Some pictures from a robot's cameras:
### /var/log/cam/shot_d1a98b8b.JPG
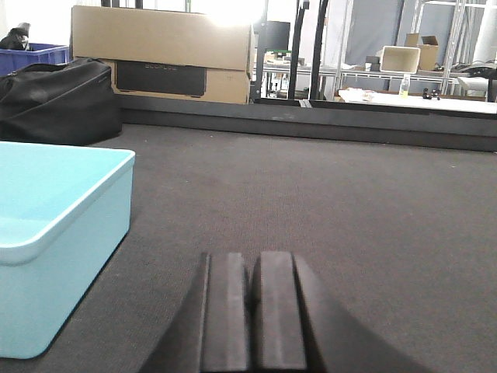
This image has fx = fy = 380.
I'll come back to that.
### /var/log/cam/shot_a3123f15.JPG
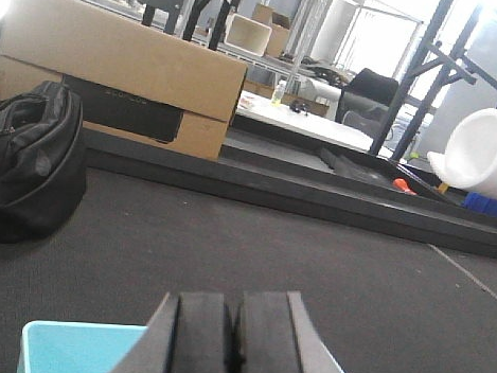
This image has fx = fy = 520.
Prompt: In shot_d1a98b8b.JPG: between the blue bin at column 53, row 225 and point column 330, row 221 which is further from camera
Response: point column 330, row 221

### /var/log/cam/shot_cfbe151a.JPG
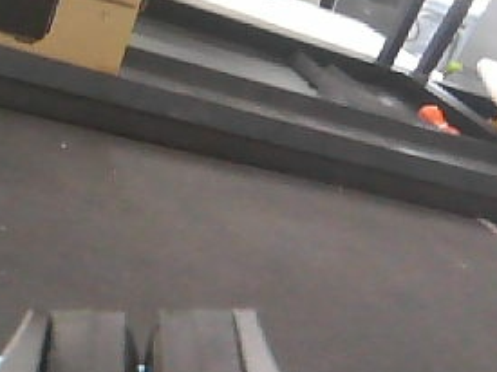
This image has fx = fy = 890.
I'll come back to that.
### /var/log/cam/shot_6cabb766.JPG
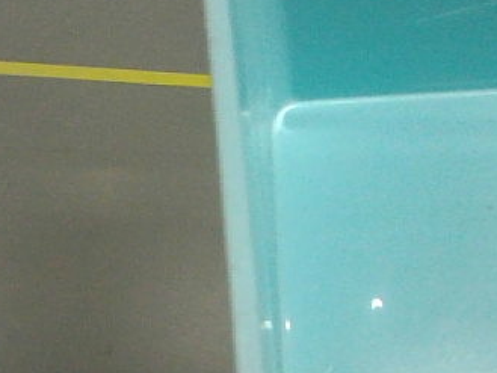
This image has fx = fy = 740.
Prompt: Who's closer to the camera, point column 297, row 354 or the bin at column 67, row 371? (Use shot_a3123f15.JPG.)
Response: point column 297, row 354

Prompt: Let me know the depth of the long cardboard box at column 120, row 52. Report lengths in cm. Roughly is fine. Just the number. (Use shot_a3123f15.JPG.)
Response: 101

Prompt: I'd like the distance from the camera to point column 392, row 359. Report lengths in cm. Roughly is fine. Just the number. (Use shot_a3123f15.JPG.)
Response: 83

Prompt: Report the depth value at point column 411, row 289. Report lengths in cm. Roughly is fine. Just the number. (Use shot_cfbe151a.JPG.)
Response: 112

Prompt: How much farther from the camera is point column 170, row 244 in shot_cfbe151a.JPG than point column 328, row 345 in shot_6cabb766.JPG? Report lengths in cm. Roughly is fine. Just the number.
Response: 75

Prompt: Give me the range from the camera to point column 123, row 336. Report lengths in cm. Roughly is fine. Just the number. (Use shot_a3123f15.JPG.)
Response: 51

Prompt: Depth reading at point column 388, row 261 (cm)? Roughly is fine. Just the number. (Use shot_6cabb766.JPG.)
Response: 21

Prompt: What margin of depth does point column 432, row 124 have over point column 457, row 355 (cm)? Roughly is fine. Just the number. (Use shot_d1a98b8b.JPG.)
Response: 73

